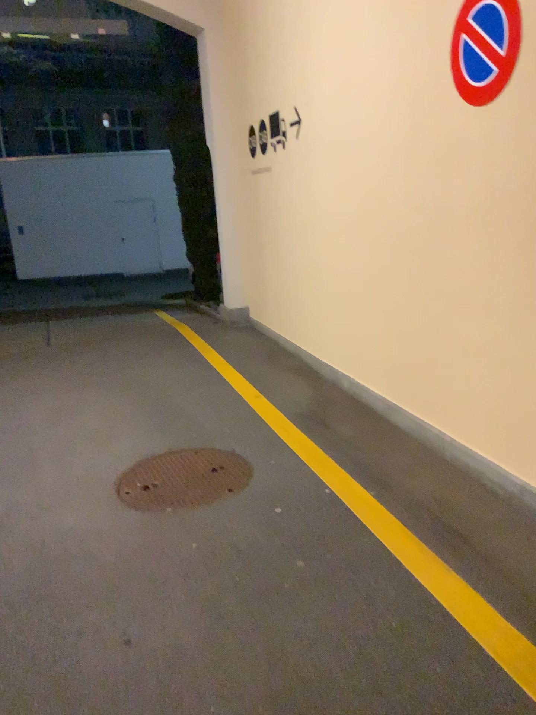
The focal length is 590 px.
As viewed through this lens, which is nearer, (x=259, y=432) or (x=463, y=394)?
(x=463, y=394)

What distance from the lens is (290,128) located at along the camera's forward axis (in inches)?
195

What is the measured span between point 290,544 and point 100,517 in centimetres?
100

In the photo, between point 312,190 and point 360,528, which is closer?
point 360,528

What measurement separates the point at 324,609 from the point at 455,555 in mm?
618

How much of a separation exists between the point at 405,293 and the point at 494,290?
2.76ft

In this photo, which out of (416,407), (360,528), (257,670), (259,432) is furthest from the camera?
(259,432)

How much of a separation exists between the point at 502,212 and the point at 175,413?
2624 millimetres

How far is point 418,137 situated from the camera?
3098 millimetres

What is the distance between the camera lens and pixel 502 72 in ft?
8.00

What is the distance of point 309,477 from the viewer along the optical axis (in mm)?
3166

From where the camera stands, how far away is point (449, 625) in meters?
2.02

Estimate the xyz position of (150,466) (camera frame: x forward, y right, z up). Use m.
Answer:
(3.46, -0.68, -0.69)

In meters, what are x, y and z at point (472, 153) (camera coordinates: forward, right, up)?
(2.70, 0.94, 0.90)

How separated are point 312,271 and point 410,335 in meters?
1.57

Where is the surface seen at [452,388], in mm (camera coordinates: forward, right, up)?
(3162, 995, -207)

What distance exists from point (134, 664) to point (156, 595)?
361 mm

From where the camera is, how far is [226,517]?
285 cm

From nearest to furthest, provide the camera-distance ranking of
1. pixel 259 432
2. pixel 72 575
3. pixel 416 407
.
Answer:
pixel 72 575
pixel 416 407
pixel 259 432

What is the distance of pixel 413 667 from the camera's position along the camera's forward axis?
1.85 m

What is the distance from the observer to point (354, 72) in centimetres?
370

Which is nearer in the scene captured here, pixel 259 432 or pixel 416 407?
pixel 416 407

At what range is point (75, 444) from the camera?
12.7 ft
